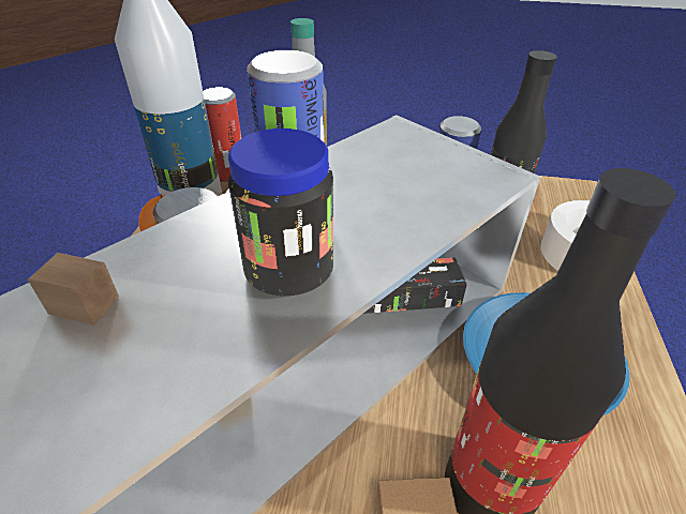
**Please determine how far apart the jar @ (x=283, y=210) and the point at (x=346, y=161) are. I need it in centimetres.**
approximately 21.8cm

**Estimate how far from the lens the can @ (x=222, y=125) is. I need it in centimetres.**
approximately 69.1cm

**the jar @ (x=283, y=210) further than 20cm from cam**
yes

